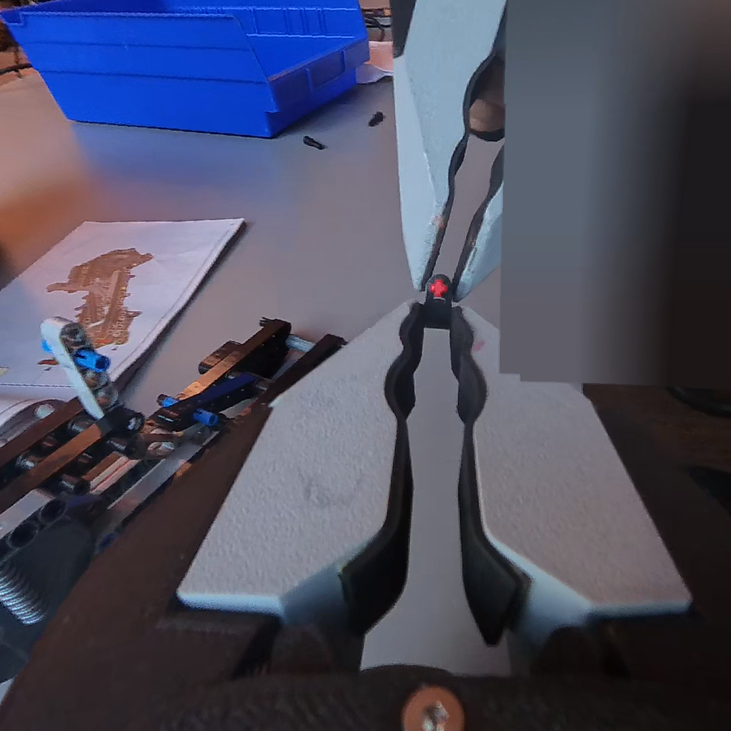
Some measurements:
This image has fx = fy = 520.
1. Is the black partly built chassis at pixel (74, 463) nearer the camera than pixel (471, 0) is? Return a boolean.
false
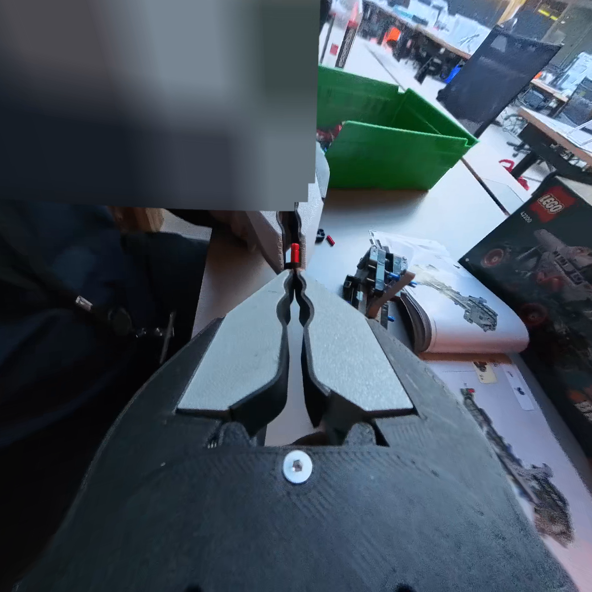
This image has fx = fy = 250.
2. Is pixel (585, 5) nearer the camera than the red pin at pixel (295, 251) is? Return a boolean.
false
